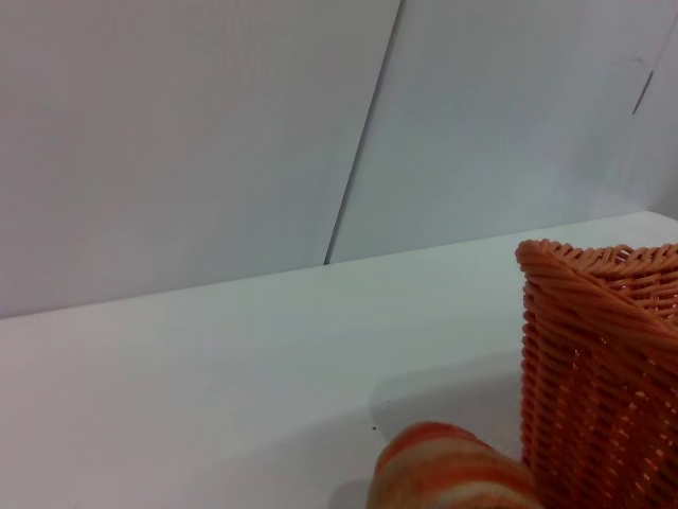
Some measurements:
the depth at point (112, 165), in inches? The depth is 10.9 inches.
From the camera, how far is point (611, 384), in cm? Its depth is about 20.6 centimetres.
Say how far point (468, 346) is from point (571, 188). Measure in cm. It's about 31.8 centimetres.
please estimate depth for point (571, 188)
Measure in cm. Estimated at 61.9 centimetres.
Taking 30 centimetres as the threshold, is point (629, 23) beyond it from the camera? yes
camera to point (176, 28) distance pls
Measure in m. It's roughly 0.264 metres from the lens.
